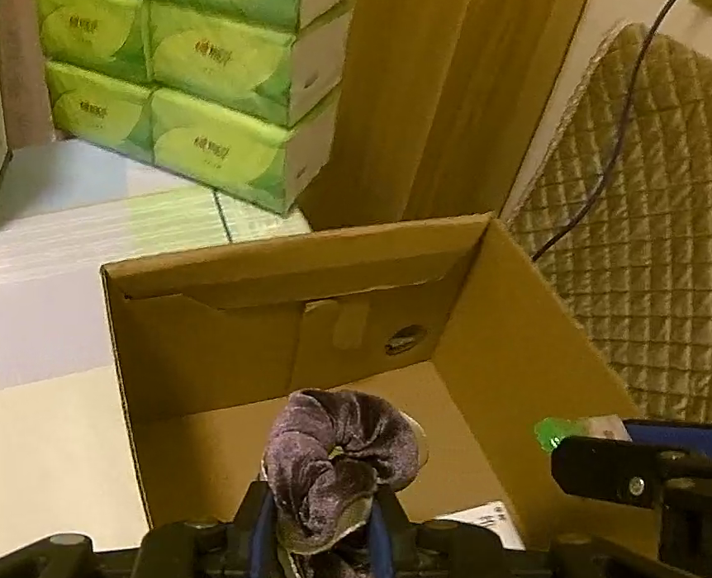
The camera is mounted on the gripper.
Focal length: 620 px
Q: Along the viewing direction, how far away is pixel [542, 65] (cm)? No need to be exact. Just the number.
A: 77
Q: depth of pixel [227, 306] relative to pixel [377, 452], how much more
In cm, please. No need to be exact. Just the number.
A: 14
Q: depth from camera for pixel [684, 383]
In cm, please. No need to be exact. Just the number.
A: 62
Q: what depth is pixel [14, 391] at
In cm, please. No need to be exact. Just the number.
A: 34
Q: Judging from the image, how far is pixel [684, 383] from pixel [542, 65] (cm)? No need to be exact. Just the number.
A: 45
